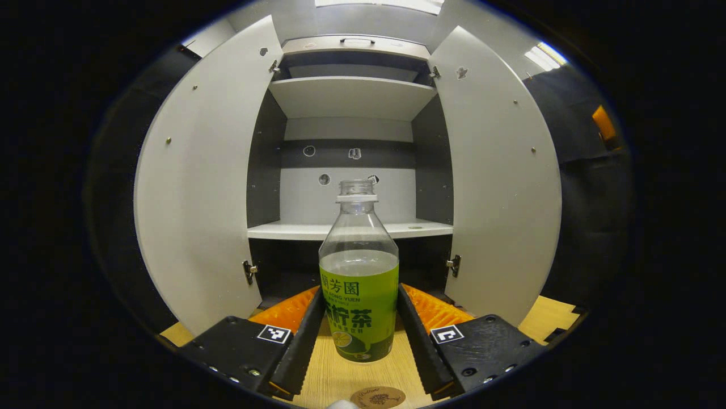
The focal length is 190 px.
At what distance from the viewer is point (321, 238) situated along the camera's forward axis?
1.083ft

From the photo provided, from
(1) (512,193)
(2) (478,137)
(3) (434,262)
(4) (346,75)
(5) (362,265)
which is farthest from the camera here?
(4) (346,75)

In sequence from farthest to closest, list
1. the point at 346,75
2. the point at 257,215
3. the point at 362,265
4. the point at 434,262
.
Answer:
the point at 346,75 > the point at 434,262 > the point at 257,215 > the point at 362,265

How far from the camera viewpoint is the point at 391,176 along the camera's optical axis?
0.618m

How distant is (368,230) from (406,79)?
71.5 cm

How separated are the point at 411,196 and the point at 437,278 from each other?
335 mm

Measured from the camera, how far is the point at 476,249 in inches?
11.42

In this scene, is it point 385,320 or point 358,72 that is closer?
point 385,320

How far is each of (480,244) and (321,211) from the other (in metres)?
0.478

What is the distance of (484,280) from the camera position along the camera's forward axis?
0.253m

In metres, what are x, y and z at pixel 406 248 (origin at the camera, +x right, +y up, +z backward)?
(0.152, -0.160, -0.587)

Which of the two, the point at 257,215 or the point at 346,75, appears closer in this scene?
the point at 257,215

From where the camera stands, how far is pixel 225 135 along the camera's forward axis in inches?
8.48

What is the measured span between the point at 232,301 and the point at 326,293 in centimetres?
25.3

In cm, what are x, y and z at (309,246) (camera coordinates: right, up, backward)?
(-17.3, -14.6, -56.3)

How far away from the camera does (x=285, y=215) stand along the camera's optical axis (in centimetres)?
57.9

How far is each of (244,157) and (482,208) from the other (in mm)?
472

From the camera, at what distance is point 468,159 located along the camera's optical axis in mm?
313

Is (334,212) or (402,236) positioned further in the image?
(334,212)

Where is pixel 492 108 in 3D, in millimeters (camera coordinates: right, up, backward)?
(230, 197, -211)

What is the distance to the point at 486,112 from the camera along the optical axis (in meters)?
0.229

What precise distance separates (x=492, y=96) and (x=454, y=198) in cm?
27.2

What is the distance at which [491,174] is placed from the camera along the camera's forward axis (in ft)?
0.829
